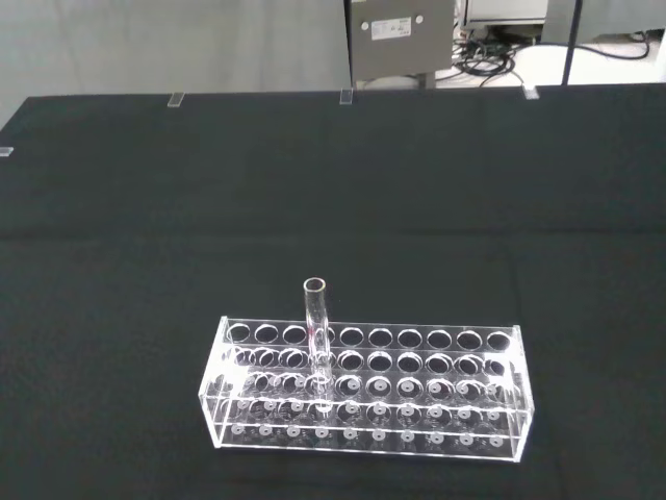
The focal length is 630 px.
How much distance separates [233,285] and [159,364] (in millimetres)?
114

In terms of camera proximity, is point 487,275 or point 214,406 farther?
point 487,275

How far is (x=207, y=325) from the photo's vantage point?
63.2cm

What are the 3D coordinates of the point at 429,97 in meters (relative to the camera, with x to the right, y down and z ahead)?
(0.136, -0.226, 0.937)

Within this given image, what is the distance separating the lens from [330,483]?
1.653ft

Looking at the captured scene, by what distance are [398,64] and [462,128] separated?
3.135 ft

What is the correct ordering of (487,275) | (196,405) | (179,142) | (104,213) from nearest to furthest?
(196,405)
(487,275)
(104,213)
(179,142)

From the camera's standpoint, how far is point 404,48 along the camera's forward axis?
5.688ft

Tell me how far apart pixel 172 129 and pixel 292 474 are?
565mm

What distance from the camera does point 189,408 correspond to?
0.56 meters

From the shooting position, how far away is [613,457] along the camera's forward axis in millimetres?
510

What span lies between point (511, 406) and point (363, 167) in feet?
1.36

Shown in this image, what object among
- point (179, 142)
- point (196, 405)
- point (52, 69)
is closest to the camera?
point (196, 405)

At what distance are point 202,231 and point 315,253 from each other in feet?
0.46

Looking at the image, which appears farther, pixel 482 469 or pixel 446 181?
pixel 446 181

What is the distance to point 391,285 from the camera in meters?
0.66

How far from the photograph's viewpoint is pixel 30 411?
0.57 m

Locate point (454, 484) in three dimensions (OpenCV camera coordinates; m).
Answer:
(0.092, 0.182, 0.498)

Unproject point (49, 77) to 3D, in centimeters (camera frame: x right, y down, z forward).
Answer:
(-68.4, -41.4, 153.1)

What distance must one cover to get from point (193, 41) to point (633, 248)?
1153 millimetres

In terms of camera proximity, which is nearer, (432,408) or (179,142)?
(432,408)

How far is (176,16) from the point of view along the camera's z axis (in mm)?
1462

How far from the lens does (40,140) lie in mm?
900
